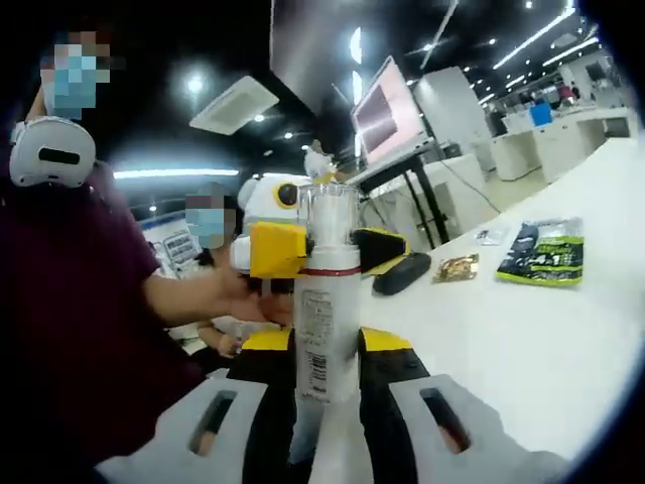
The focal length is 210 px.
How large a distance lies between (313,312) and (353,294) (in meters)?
0.020

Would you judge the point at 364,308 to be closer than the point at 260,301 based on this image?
No

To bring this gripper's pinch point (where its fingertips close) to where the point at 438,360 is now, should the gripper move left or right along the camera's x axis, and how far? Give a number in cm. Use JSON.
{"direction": "right", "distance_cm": 8.5}

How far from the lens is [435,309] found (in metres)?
0.209

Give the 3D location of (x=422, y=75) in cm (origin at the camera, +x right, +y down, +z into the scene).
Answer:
(208.8, -351.9, 328.7)

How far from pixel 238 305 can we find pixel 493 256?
33.6cm

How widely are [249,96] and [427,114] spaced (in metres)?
3.655

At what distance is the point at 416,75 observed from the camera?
3.325 metres

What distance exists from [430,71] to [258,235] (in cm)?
520.1

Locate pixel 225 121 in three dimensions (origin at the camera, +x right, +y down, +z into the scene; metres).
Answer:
(-1.394, -1.588, 2.384)

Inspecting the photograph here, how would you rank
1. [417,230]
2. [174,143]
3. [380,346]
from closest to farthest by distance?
[380,346], [417,230], [174,143]

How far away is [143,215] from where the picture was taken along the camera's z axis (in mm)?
3057

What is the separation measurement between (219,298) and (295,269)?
0.189 meters

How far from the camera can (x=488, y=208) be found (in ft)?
5.011

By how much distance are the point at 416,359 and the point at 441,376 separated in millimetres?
16

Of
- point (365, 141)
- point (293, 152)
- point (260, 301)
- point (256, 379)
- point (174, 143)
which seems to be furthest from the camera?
point (293, 152)

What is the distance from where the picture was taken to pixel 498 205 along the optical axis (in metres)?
1.864

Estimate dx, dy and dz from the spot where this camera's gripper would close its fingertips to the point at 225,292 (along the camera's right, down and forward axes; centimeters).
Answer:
(-13.1, 1.0, 9.7)

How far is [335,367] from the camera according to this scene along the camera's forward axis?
9.2 centimetres

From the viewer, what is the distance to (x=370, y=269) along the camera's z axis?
10.4cm

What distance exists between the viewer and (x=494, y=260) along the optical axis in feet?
0.717

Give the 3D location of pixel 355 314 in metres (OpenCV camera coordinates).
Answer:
(0.014, 0.037, 0.098)

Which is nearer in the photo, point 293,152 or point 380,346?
point 380,346

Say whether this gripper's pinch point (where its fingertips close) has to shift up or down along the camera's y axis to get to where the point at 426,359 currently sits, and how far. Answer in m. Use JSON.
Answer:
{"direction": "down", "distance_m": 0.053}

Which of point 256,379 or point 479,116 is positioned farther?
point 479,116

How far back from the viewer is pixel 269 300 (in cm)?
18.9

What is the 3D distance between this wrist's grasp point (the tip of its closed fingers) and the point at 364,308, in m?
0.171
